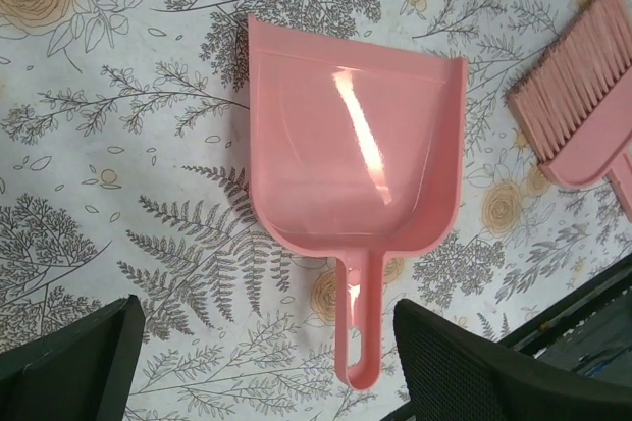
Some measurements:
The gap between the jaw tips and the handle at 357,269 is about 122 mm.
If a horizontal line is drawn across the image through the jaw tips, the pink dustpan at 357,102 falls above it.
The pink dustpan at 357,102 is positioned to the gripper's right.
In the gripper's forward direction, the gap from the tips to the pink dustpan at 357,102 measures 159 mm.
